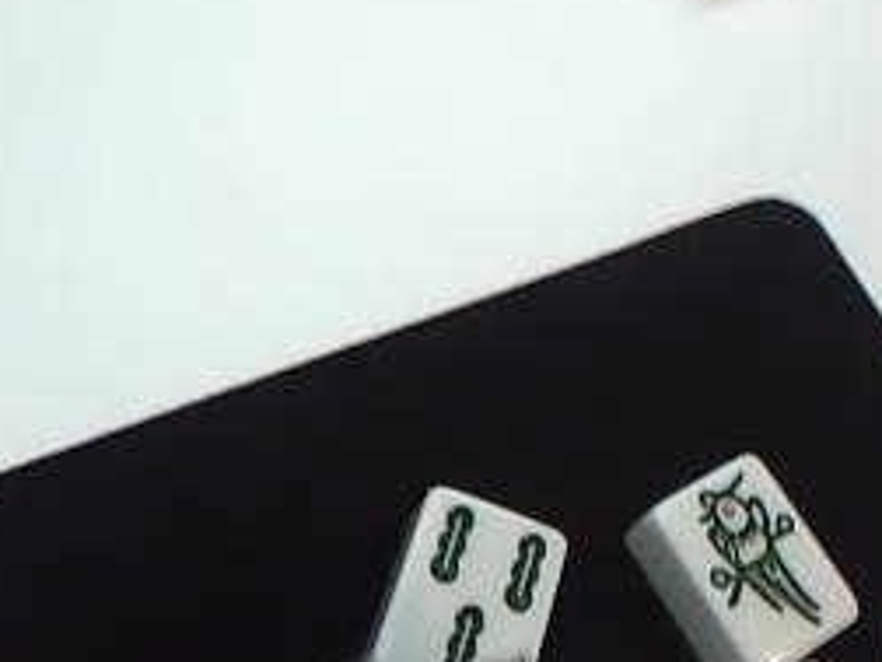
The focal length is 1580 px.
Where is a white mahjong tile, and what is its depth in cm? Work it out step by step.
Position in the image: (750, 586)
Endpoints: (686, 489), (797, 659)
Size in pixels = √((797 − 686)² + (659 − 489)²) = 203 px
Real size ≈ 4.3 cm
Depth = focal length × real size ÷ size in pixels = 1580 × 4.3 ÷ 203 = 33.5 cm
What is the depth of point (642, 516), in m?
0.379
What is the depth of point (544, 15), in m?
0.471
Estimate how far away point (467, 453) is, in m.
0.375
